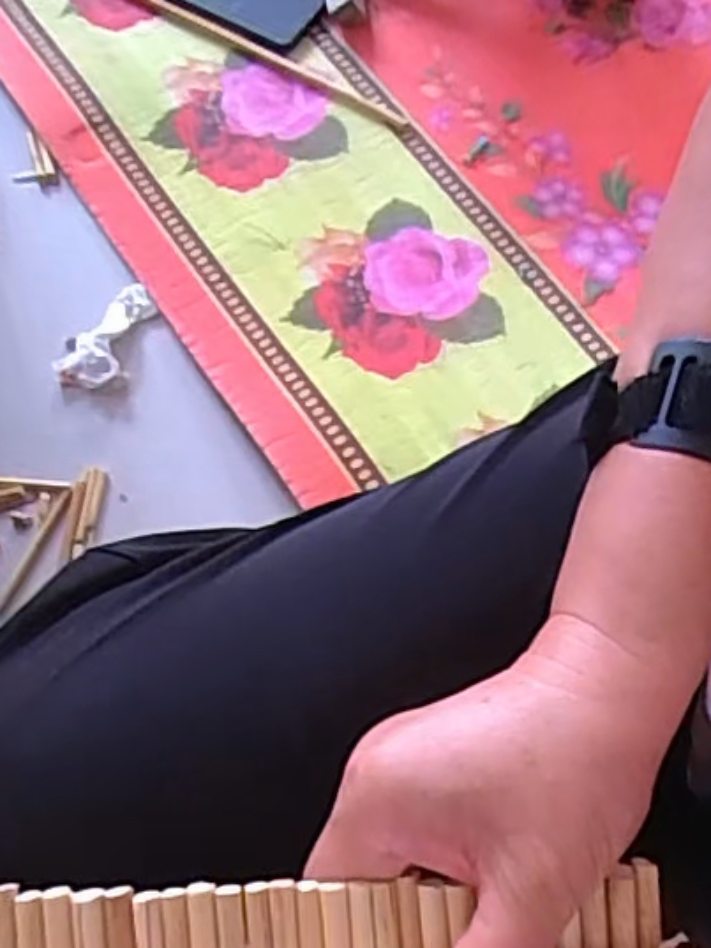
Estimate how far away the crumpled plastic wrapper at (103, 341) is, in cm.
81.6
